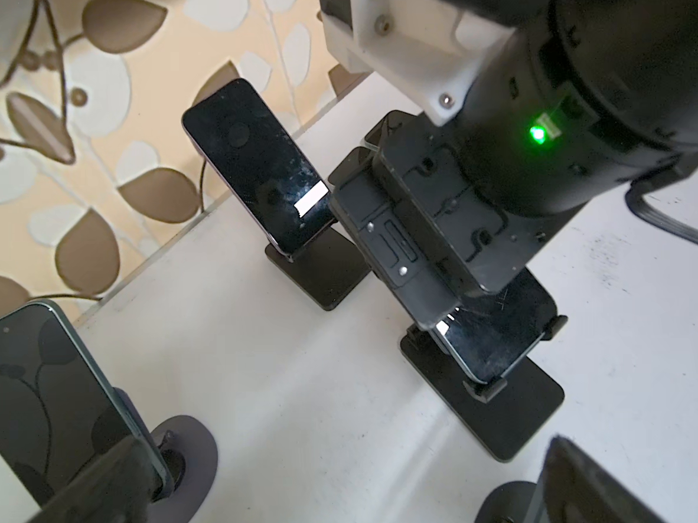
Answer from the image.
**Compared with panning left, does panning the camera right carry less or more chance of the black rectangular-based stand at <504, 421> blocking the middle of the view?
(A) more
(B) less**
(A)

**If you stood beside the camera facing the same way as the lens, which side is the black rectangular-based stand at <504, 421> on, right or left?
(A) right
(B) left**
(A)

